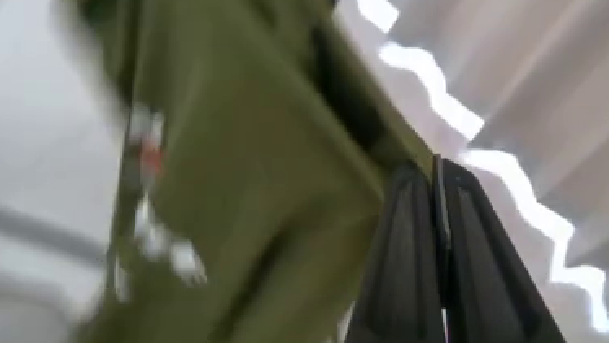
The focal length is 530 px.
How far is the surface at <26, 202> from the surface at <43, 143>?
0.14 m

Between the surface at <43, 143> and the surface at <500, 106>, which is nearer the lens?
The surface at <43, 143>

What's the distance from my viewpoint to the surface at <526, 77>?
1.27 m

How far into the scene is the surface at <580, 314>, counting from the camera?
1.25 m

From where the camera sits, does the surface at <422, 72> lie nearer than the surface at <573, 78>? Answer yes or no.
No

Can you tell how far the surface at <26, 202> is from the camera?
1.04 m

